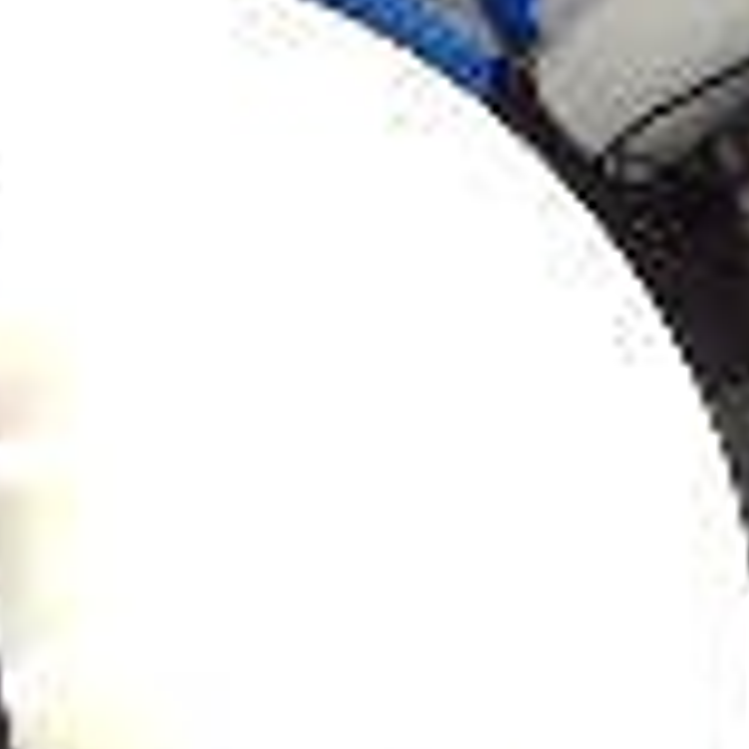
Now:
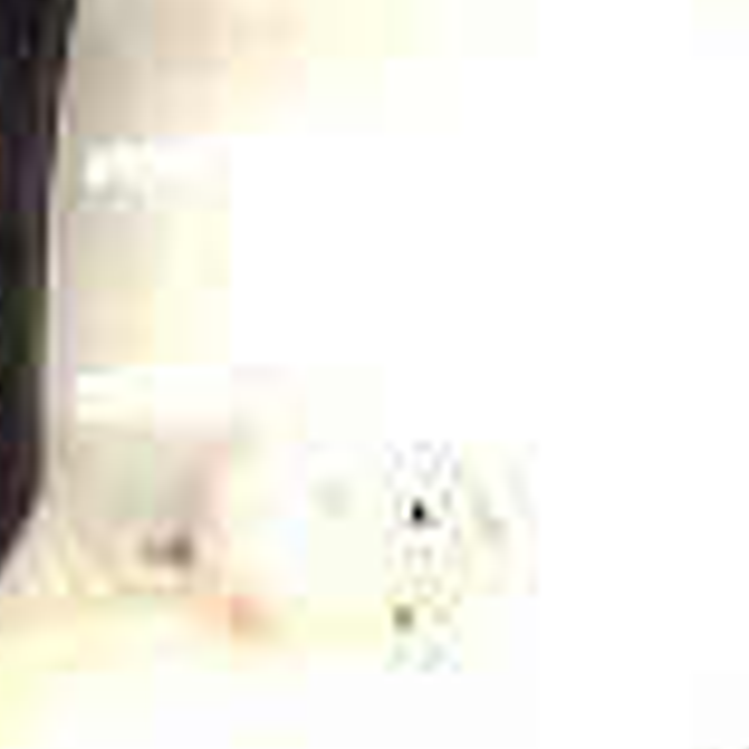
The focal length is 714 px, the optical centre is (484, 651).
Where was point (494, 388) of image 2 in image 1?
[397, 717]
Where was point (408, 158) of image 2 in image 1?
[277, 533]
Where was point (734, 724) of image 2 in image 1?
out of view
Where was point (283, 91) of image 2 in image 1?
[156, 497]
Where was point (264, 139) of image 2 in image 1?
[150, 548]
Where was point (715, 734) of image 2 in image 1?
out of view
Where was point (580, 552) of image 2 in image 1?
out of view
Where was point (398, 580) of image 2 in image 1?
out of view
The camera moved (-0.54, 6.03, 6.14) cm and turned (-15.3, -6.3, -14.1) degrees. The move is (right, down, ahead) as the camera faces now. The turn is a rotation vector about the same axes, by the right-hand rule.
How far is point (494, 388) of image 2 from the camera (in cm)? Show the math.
In image 1: (397, 717)
Lens distortion: too large to triangulate
Depth ~ 38.6 cm
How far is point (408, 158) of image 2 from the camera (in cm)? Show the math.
In image 1: (277, 533)
Lens distortion: too large to triangulate
Depth ~ 33.8 cm
